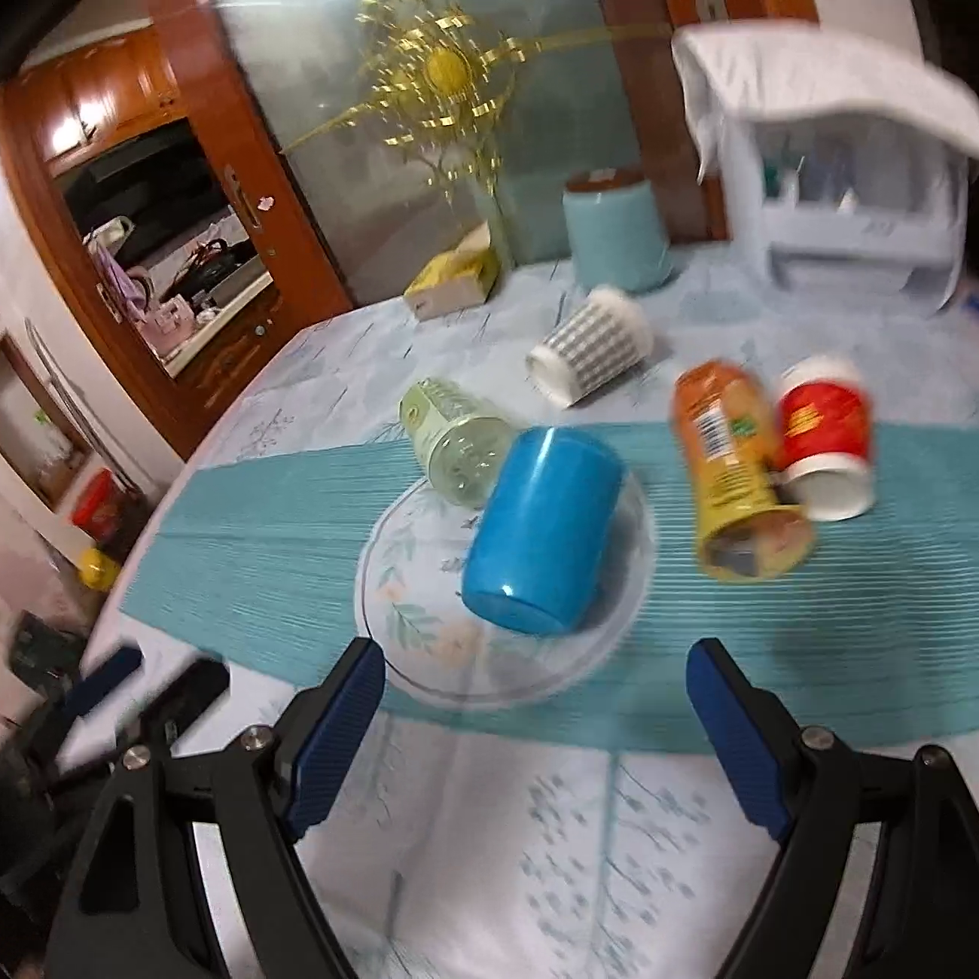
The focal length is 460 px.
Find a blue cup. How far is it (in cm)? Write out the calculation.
Position in the image: (542, 528)
Edge pixels: (483, 511), (606, 549)
Size in pixels = √((606 - 483)² + (549 - 511)²) = 129 px
Physical size ≈ 6.8 cm
Distance from the camera = focal length · physical size / size in pixels = 460 · 6.8 / 129 = 24.2 cm
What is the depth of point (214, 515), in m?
0.426
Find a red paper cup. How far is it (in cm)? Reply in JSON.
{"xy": [825, 437], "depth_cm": 21.0}
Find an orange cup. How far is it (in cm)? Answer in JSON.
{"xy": [736, 483], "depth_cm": 20.3}
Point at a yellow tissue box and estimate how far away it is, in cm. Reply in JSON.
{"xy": [454, 281], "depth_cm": 51.1}
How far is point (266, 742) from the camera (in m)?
0.072
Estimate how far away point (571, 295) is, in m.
0.496
